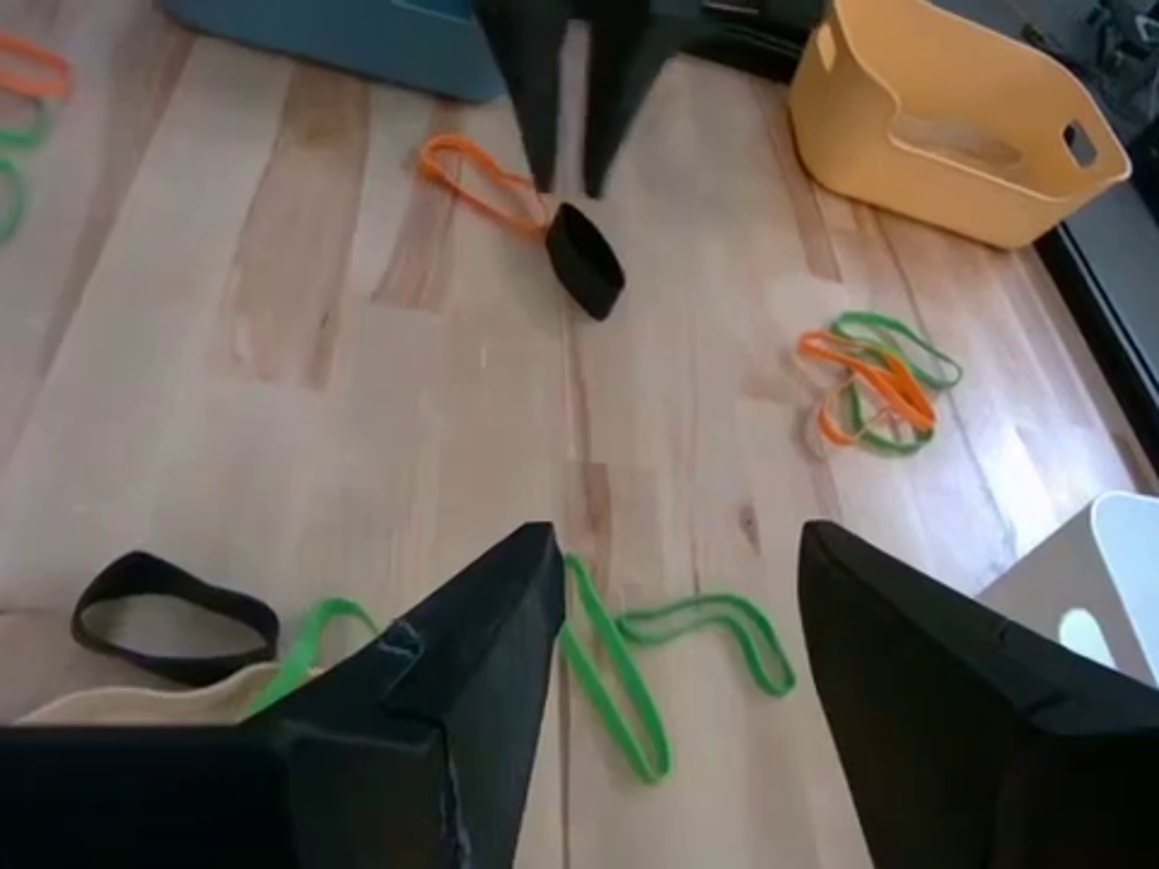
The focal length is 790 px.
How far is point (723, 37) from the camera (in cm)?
53.7
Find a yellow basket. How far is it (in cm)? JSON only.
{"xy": [952, 131], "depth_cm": 57.4}
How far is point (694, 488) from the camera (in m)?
0.327
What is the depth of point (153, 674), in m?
0.221
